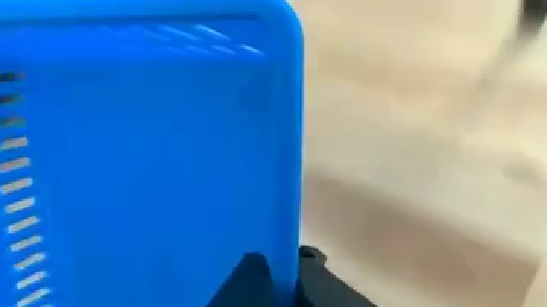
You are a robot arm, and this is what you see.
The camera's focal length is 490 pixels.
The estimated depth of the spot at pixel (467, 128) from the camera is 0.29 m.
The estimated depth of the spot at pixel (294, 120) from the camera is 0.08 m.
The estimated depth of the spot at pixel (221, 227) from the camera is 0.16 m.
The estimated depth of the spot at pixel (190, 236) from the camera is 0.16 m.
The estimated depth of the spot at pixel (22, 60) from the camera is 0.14 m.
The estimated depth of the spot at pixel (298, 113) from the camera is 0.08 m.
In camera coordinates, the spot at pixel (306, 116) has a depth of 0.33 m.
